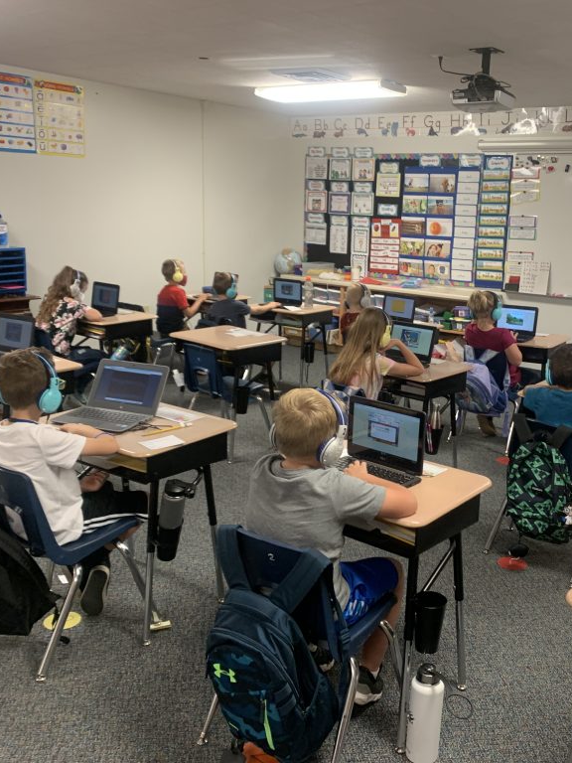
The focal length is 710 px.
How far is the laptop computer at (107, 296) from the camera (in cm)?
637.5
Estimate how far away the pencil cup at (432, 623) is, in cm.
223.4
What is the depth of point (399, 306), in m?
6.72
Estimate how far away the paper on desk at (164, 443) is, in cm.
282.6
